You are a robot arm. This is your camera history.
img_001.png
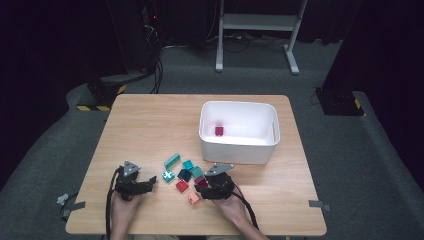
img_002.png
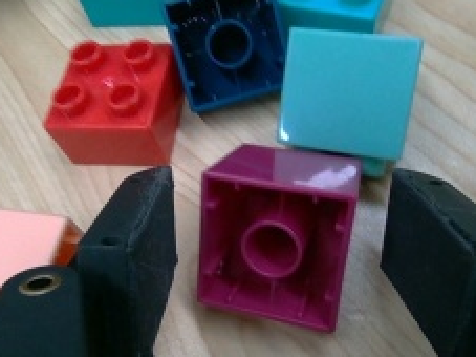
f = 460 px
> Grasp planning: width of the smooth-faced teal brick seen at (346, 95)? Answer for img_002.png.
~31 mm.
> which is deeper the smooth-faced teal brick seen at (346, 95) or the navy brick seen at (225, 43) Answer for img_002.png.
The navy brick.
